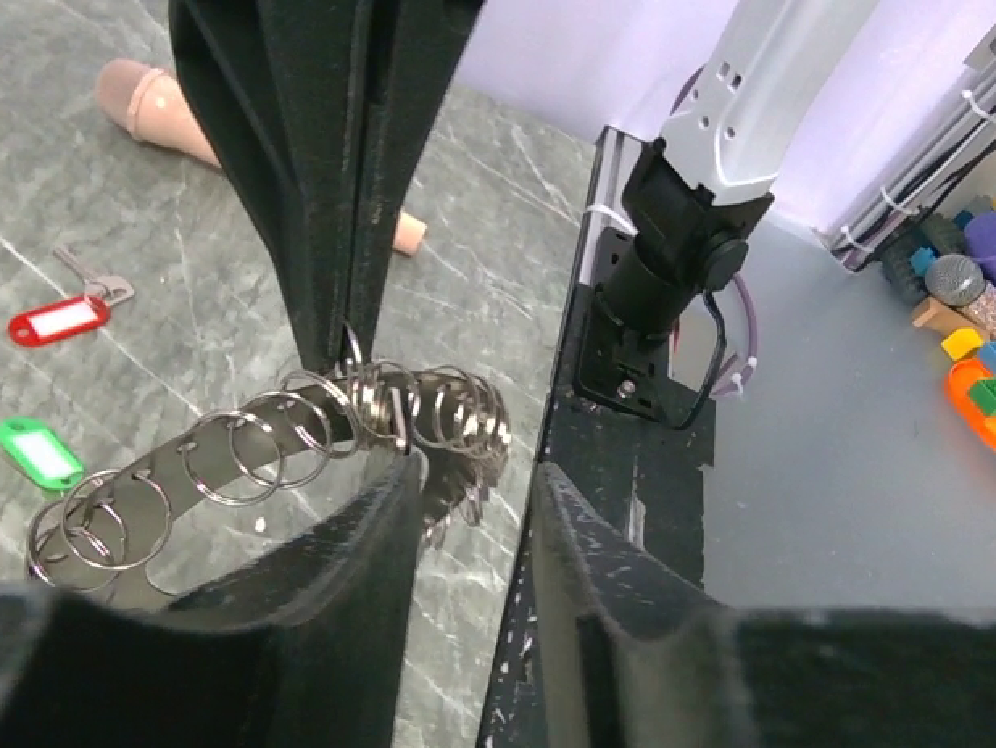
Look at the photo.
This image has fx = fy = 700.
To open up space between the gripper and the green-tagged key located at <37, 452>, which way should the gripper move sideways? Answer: right
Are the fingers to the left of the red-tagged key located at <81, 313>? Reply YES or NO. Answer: NO
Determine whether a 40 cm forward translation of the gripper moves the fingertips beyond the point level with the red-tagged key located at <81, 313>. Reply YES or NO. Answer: YES
